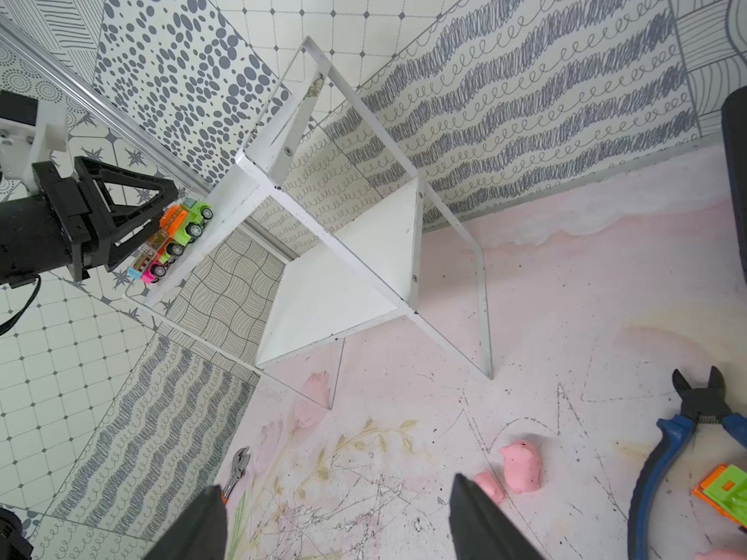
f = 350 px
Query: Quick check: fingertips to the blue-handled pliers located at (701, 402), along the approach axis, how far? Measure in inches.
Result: 5.7in or so.
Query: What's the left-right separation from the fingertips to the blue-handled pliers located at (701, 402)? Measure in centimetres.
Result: Close to 27.9cm right.
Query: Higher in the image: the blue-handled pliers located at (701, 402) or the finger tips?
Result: The blue-handled pliers located at (701, 402) is higher in the image.
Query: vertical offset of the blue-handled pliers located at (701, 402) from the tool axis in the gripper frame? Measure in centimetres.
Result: Go 9.4cm down.
